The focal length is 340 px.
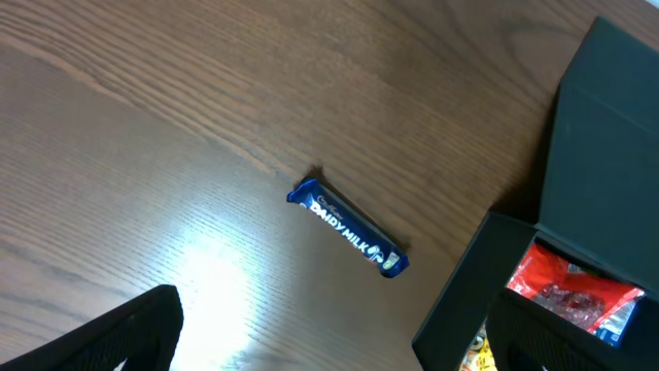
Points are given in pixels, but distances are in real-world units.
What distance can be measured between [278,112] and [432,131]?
166 millimetres

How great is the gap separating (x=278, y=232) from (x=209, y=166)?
10.1cm

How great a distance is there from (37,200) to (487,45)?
19.70 inches

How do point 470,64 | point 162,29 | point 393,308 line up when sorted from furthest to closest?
point 393,308 > point 470,64 > point 162,29

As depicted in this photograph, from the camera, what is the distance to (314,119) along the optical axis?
0.352 meters

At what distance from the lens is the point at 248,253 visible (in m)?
0.364

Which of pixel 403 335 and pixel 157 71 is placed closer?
pixel 157 71

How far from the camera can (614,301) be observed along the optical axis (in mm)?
322

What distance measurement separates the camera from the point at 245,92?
345 mm

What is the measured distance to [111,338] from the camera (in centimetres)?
6.7

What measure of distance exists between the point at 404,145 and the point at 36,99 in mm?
378

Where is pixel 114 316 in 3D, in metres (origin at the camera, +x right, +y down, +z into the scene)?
(-0.047, 0.028, 0.072)

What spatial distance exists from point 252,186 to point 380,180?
0.137 meters

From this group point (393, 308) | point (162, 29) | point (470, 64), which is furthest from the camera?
point (393, 308)

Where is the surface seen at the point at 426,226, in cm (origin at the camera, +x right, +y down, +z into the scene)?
(10.6, 4.4, 37.3)

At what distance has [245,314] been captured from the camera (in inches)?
14.66

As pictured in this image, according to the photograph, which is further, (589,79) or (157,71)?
(589,79)

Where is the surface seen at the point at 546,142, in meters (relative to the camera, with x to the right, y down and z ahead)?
(0.240, -0.049, 0.371)

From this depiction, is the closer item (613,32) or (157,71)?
(157,71)

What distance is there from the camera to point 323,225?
1.201ft

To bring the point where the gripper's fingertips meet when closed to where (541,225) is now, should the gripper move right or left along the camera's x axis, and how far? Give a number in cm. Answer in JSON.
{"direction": "right", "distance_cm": 18.7}

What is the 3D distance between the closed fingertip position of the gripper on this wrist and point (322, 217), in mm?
243

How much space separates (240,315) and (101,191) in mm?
199

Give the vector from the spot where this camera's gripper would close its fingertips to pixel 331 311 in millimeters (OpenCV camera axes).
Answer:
(0, 108, 283)

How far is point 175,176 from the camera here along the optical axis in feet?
1.149

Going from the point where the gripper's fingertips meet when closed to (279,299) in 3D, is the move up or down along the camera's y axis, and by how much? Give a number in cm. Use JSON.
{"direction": "down", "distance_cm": 9.2}

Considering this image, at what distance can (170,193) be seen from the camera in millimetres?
352
